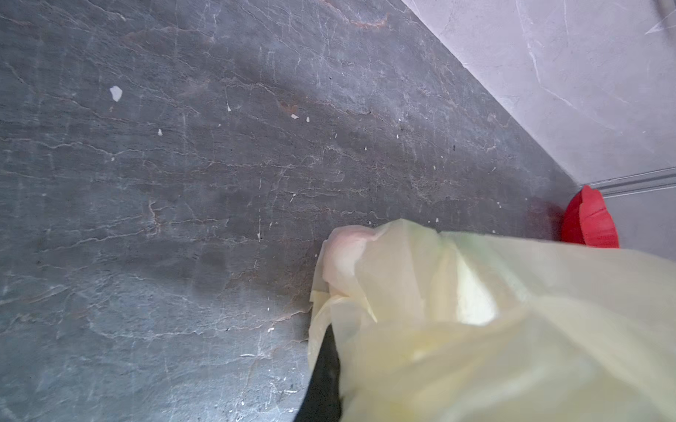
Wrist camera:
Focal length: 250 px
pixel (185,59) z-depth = 0.197 m.
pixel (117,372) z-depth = 0.153 m.
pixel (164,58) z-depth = 0.189 m.
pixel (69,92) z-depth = 0.159 m.
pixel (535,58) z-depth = 0.422 m.
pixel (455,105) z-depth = 0.394 m.
